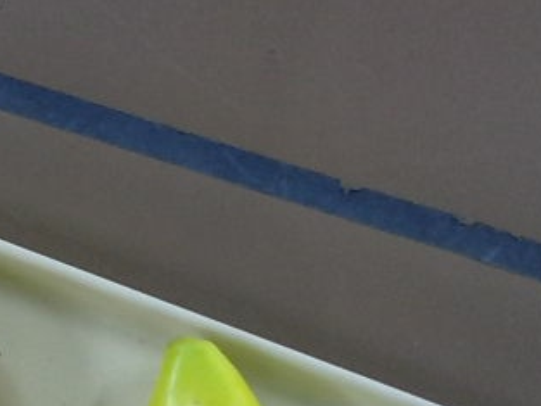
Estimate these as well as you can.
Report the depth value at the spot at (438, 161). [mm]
221
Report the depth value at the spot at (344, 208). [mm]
217
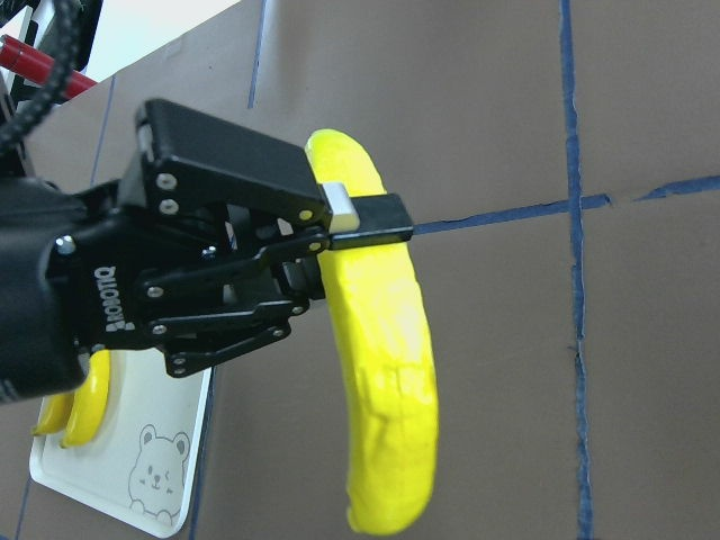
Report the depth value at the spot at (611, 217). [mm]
381
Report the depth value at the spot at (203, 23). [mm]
813
